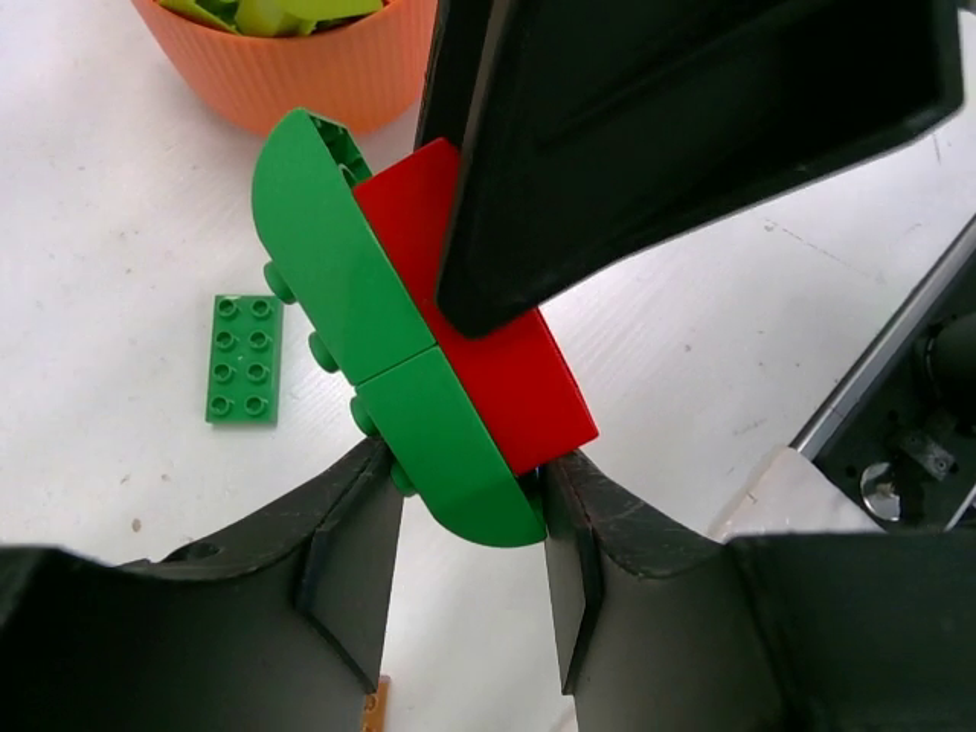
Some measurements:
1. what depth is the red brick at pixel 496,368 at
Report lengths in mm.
It's roughly 116 millimeters from the lens.
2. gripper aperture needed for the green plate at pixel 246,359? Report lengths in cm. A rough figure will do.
My estimate is 3 centimeters.
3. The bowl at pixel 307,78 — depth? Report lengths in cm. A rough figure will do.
About 25 centimeters.
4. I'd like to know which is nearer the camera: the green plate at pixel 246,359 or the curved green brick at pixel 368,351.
The curved green brick is in front.
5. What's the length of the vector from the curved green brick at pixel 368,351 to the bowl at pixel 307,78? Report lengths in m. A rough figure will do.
Estimated: 0.19 meters.
